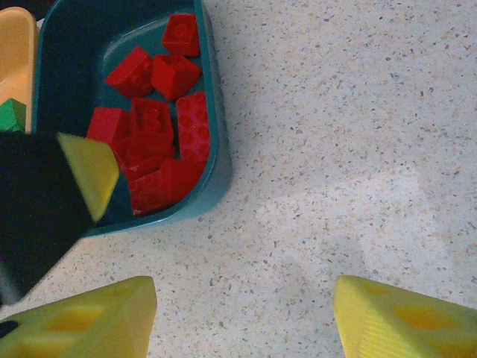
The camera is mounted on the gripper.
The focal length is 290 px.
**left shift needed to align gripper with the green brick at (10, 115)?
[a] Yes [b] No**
[a]

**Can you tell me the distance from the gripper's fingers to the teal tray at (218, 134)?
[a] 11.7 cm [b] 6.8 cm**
[a]

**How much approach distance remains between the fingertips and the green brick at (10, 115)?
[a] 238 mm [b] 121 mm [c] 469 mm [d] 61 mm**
[a]

